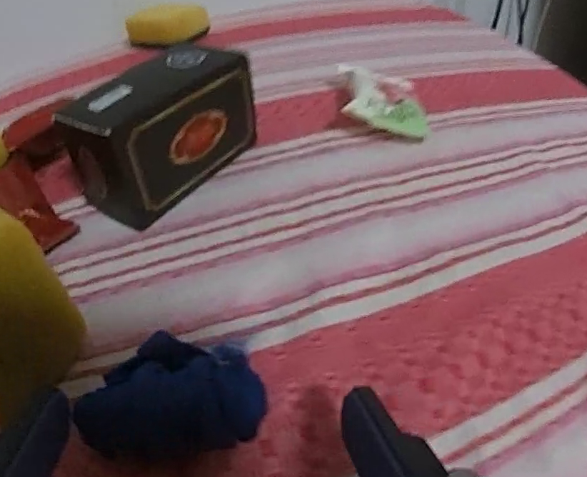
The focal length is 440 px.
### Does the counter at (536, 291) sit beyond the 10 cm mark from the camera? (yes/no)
Yes.

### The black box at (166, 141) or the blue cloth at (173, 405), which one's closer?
blue cloth

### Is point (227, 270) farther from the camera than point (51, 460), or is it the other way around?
point (227, 270)

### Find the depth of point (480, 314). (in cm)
15.5

